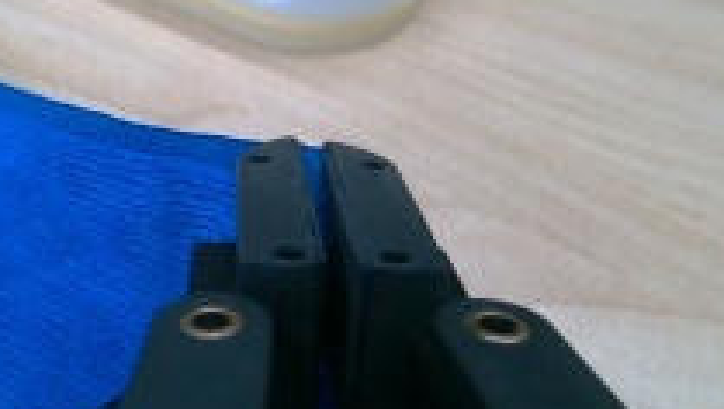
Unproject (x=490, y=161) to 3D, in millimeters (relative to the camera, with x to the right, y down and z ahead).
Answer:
(28, -10, 174)

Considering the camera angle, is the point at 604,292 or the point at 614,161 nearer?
the point at 604,292

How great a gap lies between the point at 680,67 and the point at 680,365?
84 mm

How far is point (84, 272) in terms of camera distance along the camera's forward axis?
0.14 meters

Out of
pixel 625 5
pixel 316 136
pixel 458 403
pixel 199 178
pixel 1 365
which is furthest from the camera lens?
pixel 625 5

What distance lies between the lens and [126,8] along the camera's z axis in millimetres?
194

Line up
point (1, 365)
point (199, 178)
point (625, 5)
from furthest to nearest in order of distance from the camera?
point (625, 5), point (199, 178), point (1, 365)

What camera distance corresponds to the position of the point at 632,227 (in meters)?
0.17

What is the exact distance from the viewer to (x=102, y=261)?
0.453 ft

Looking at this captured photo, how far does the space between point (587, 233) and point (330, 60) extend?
7.3 centimetres

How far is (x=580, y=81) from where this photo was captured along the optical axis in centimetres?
19.3

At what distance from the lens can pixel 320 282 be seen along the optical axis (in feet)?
0.27

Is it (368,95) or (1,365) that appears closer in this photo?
(1,365)

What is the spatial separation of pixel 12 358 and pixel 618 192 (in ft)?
0.42

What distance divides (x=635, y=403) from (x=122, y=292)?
0.09 m

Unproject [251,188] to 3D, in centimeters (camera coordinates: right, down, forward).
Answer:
(-1.4, -0.2, 9.4)

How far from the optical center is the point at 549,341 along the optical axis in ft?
0.23

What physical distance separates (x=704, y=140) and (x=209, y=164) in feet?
0.37

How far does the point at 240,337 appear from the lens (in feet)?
0.23

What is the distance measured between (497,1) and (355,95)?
0.06m

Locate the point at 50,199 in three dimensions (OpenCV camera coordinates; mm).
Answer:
(-66, -1, 152)

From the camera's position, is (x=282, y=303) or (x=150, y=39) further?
(x=150, y=39)

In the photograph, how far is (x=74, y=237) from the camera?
14.4 cm
